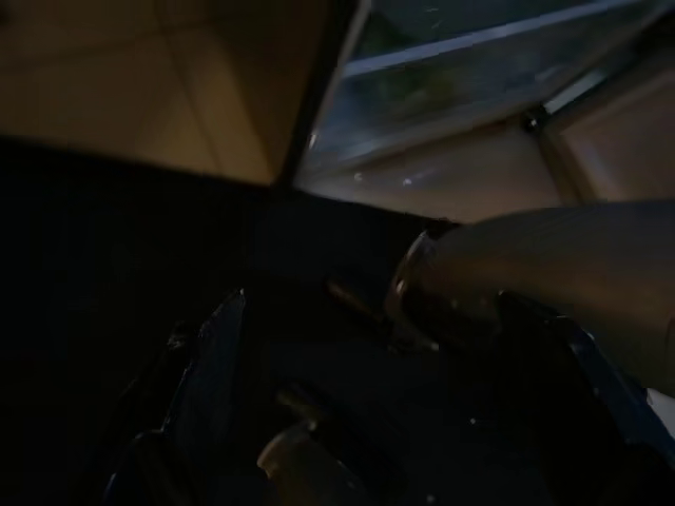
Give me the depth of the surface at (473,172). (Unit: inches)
The surface at (473,172) is at a depth of 33 inches.
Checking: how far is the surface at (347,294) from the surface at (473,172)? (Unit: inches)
The surface at (473,172) lies at a distance from the surface at (347,294) of about 14 inches.
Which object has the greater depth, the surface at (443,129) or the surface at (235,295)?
Measured from the camera, the farther of the surface at (443,129) and the surface at (235,295) is the surface at (443,129).
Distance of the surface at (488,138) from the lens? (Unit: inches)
The scene depth at the surface at (488,138) is 34 inches.
